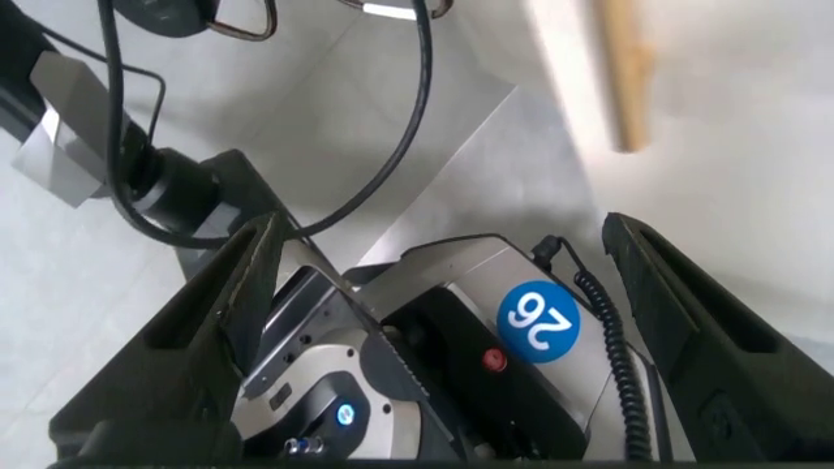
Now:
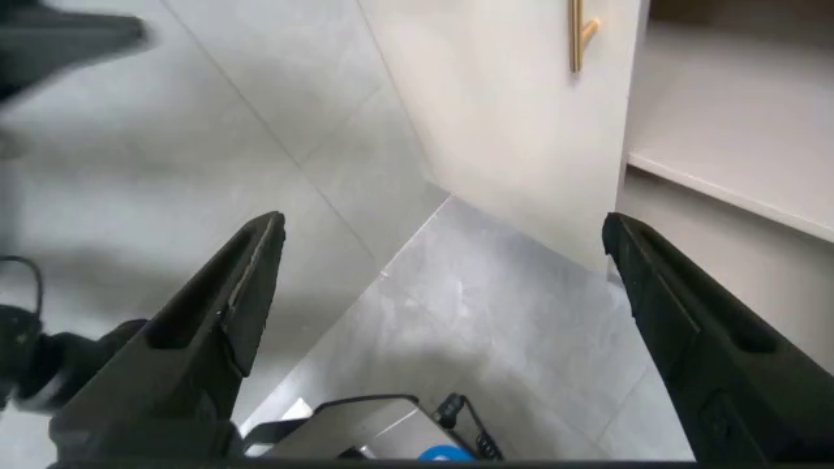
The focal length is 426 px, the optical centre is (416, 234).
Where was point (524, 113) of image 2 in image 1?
out of view
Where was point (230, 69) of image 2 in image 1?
out of view
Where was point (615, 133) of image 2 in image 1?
out of view
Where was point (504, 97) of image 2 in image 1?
out of view
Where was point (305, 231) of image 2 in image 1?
[346, 127]
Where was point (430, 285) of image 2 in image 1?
[489, 189]
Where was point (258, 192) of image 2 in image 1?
[288, 82]
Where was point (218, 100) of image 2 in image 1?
out of view
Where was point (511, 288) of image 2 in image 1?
[580, 189]
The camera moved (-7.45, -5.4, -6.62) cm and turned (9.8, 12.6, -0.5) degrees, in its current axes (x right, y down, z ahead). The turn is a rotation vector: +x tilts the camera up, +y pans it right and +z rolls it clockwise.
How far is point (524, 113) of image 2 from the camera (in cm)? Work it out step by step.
Same point in image 1: out of view, so can't triangulate
Depth by eye ≈ 44.6 cm
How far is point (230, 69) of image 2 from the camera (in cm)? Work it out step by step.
Same point in image 1: out of view, so can't triangulate
Depth by eye ≈ 53.2 cm
